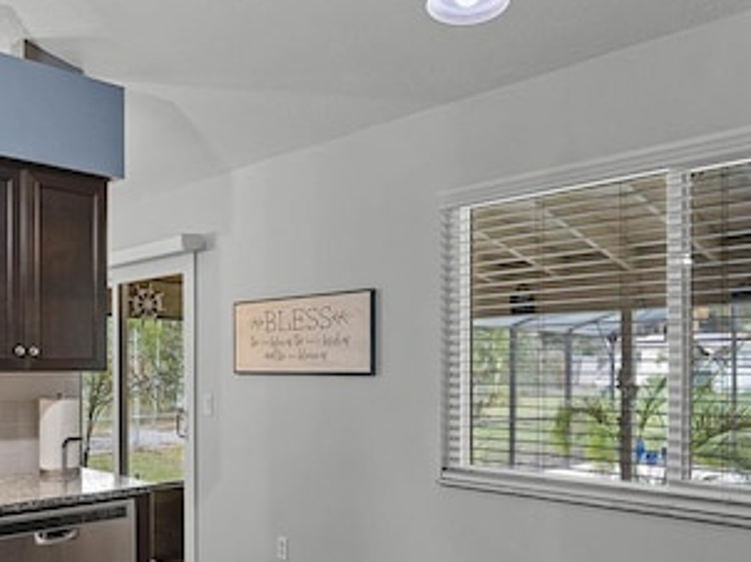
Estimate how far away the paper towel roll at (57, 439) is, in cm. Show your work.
Edge pixels: (60, 397), (60, 472)
Real span ≈ 32.4 cm
Apparent span = 472 - 397 = 75 px
Focal length ≈ 740 px
Distance = focal length · real span / apparent span = 740 · 32.4 / 75 = 319.7 cm
